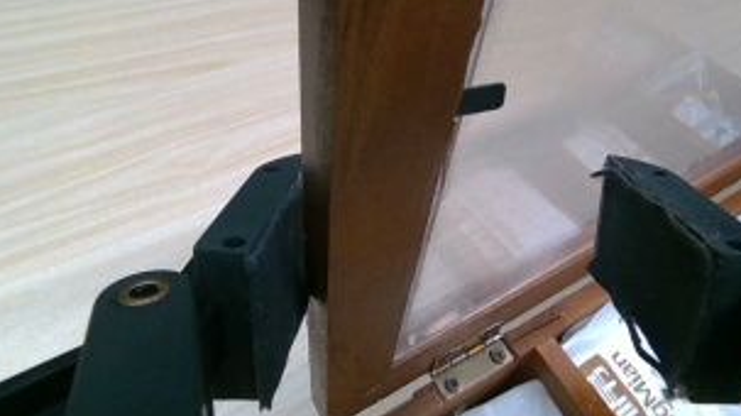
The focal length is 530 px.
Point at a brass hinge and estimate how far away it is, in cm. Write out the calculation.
Location: (470, 360)
Opposite edges: (437, 382), (505, 343)
Size in the image = √((505 − 437)² + (382 − 343)²) = 78 px
Physical size ≈ 2.3 cm
Depth = focal length × physical size / size in the image = 530 × 2.3 / 78 = 15.6 cm
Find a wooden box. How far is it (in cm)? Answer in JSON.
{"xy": [676, 28], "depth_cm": 9.3}
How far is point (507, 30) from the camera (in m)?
0.067
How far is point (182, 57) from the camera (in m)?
0.287
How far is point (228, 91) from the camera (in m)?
0.275
